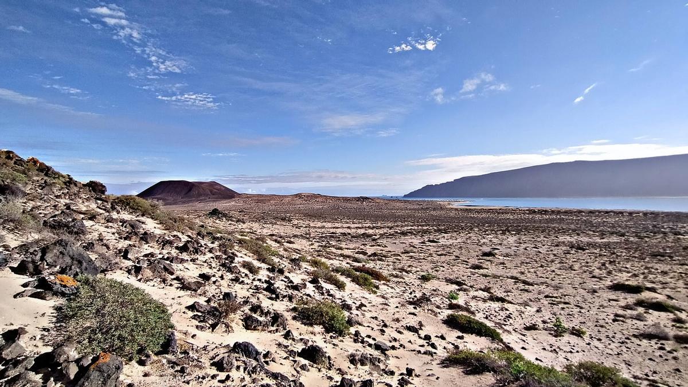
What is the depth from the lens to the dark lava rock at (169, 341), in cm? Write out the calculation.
Edges: (170, 331), (170, 354)
Real size across the view ≈ 32.9 cm
Size in the image = 354 − 331 = 23 px
Focal length ≈ 290 px
Depth = focal length × real size / size in the image = 290 × 32.9 / 23 = 414.8 cm
